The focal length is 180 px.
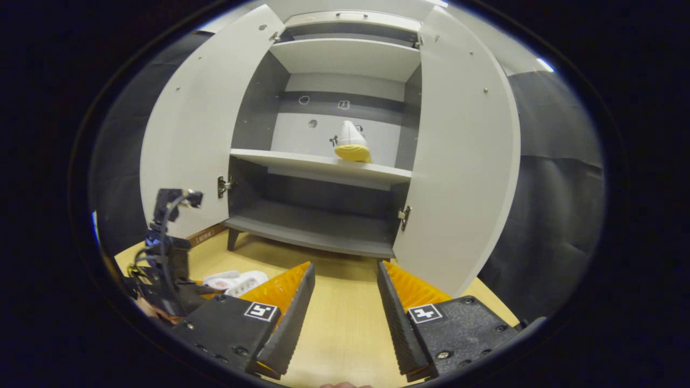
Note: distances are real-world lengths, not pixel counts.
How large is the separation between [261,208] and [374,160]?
0.44 m

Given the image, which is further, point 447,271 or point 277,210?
point 277,210

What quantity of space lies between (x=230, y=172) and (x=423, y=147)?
46.7 centimetres

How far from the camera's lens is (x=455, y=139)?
0.615 feet

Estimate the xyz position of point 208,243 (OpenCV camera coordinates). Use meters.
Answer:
(-0.442, 0.167, 0.408)

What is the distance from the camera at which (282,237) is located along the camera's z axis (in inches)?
14.08

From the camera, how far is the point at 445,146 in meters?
0.21

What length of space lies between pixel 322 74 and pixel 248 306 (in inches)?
31.89

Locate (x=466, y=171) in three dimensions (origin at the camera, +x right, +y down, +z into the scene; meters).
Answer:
(0.143, -0.037, 0.167)

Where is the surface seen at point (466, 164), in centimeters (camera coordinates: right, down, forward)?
(14.4, -4.6, 16.5)

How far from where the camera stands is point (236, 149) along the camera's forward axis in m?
0.36

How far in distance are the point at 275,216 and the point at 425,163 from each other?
414 millimetres

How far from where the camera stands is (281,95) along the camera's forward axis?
0.55 meters

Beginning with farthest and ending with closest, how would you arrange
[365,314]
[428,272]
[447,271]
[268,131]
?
[268,131] → [365,314] → [428,272] → [447,271]

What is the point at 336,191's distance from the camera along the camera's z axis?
60.7 cm

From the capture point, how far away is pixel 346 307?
11.91 inches

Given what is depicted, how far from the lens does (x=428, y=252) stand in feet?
0.73

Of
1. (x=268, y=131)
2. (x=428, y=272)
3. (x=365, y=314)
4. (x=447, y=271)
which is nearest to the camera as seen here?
(x=447, y=271)

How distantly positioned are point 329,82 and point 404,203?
60.3 cm

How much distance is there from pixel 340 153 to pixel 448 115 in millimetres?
213

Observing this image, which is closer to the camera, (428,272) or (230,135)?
(428,272)

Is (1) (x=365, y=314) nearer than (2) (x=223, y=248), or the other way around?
(1) (x=365, y=314)

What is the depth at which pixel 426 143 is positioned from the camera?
0.918 feet
